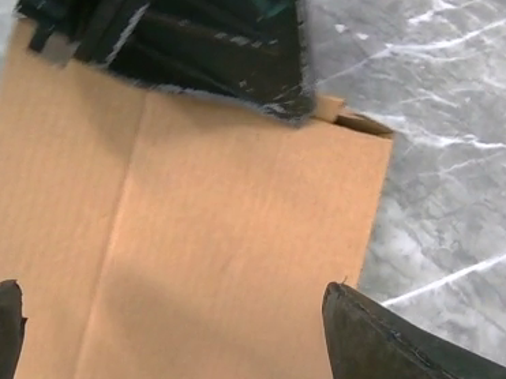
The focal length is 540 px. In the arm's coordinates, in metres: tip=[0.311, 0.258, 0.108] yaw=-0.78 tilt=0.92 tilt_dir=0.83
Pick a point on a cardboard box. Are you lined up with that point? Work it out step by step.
Cardboard box: at (172, 231)
Where the gripper would land if it went straight down: (181, 285)
Gap right in the image: about -0.004 m
Gap up in the image: about 0.020 m
Image right, in the arm's axes = (cos(yaw), sin(yaw)) = (cos(-0.78), sin(-0.78)) = (0.711, -0.703)
Image up, in the arm's axes = (-sin(yaw), cos(yaw)) = (0.703, 0.711)
Move = gap right * image right + gap up * image up = -0.004 * (0.711, -0.703) + 0.020 * (0.703, 0.711) = (0.011, 0.017) m
New position = tip + move = (0.311, 0.258) + (0.011, 0.017) = (0.322, 0.275) m
Length of the move = sqrt(0.011^2 + 0.017^2) = 0.02025 m
Lined up (within 0.02 m)? 0.02025 >= 0.02, so no
